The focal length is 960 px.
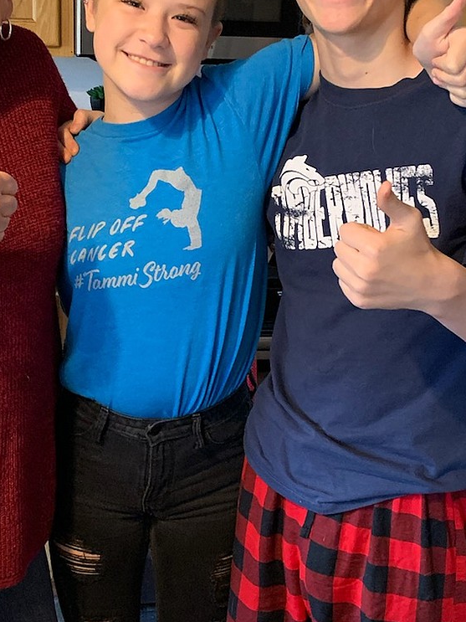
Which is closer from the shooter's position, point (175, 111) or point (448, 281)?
point (448, 281)

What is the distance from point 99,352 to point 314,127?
0.41 metres

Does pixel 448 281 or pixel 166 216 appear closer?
pixel 448 281

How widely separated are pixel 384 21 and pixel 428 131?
15cm

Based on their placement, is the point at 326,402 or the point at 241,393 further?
the point at 241,393

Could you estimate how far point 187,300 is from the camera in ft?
4.09

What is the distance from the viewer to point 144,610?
190 cm

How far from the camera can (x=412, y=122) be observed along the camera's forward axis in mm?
1123

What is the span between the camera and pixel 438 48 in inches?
39.5

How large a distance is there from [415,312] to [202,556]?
491mm

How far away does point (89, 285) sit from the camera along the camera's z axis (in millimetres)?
1249

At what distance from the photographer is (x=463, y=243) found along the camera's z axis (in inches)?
44.8

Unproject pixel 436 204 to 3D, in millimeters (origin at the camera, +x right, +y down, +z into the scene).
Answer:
(235, -124, 1119)

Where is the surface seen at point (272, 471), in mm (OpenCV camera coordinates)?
(50, 208, 1253)

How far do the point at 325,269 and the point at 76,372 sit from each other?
0.37m

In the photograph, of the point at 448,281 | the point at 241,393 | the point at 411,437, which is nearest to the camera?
the point at 448,281

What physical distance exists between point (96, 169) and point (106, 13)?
0.66 feet

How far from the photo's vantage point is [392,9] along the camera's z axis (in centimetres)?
115

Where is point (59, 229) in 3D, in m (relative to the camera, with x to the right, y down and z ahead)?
(-0.22, -0.10, 1.22)

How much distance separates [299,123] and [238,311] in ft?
0.86

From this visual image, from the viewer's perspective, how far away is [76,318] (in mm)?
1278

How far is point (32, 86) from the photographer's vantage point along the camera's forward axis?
1273 millimetres

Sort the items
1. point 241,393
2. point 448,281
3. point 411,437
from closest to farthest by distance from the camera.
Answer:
point 448,281 < point 411,437 < point 241,393
